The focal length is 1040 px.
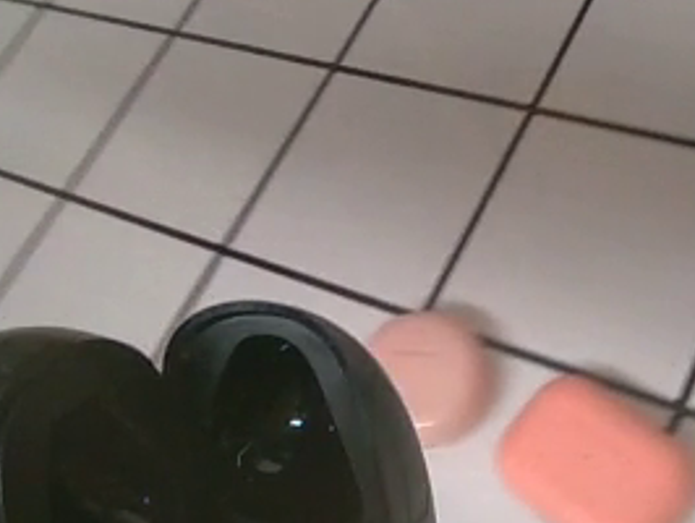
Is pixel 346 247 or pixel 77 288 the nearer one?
pixel 346 247

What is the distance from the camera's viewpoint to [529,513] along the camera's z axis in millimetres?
335

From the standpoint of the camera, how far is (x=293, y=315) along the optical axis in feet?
0.29

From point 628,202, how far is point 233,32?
0.22 m

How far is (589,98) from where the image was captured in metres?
0.41

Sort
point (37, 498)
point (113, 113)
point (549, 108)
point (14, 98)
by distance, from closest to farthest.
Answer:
point (37, 498), point (549, 108), point (113, 113), point (14, 98)

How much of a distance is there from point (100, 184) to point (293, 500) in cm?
41.4

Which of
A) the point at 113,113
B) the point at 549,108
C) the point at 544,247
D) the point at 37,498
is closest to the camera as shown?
the point at 37,498

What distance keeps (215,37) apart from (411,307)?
19.5 cm

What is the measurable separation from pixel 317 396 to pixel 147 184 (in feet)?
1.30

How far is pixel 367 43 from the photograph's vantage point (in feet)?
1.54

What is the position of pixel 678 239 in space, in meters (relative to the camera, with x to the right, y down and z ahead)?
(0.118, -0.008, 0.365)

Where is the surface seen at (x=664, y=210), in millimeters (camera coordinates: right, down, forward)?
(115, -19, 372)

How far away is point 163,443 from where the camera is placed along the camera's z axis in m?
0.09

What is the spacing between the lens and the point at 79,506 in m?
0.08

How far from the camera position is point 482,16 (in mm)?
452

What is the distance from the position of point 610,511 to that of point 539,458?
1.08 inches

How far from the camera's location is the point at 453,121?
429 millimetres

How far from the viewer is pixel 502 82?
429 mm

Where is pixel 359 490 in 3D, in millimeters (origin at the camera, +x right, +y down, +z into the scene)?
(1, 20, 88)

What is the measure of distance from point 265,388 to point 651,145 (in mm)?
326

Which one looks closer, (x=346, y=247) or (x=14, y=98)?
(x=346, y=247)

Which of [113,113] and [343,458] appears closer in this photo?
[343,458]
